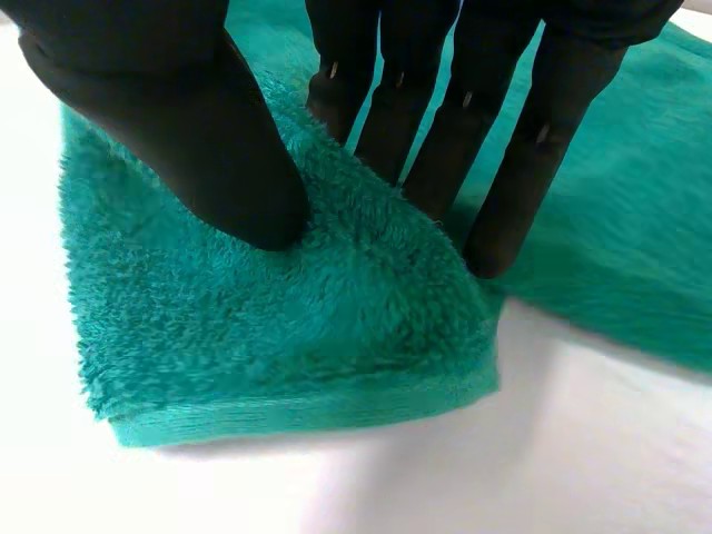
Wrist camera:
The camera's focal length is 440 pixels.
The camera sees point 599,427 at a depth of 124 millimeters.
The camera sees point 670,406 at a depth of 127 millimeters.
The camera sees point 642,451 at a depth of 121 millimeters.
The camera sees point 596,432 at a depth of 124 millimeters.
